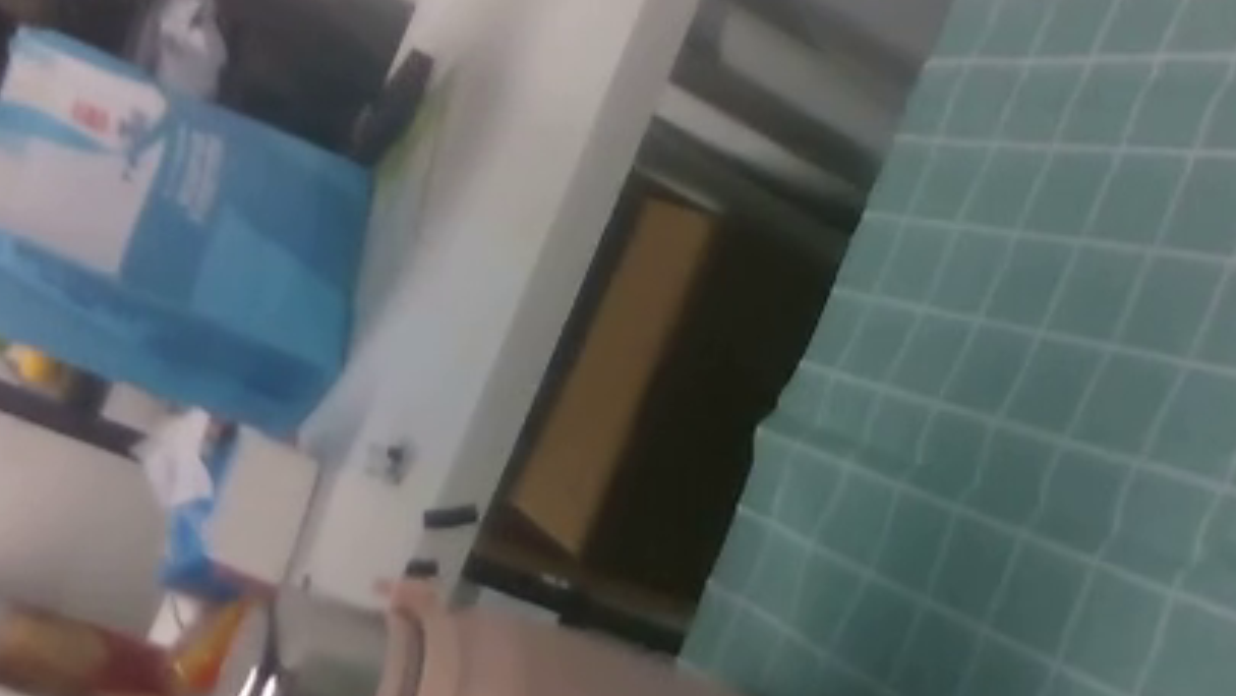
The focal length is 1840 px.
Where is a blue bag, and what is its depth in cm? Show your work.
Position in the image: (144, 242)
Endpoints: (109, 376), (212, 102)
Size in the image = sqrt((212 - 109)**2 + (376 - 102)**2) = 293 px
Real size ~ 25.2 cm
Distance from the camera = focal length * real size / size in the image = 1840 * 25.2 / 293 = 158.3 cm
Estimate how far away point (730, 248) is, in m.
2.042
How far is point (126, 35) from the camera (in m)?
2.279
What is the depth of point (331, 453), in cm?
152.1
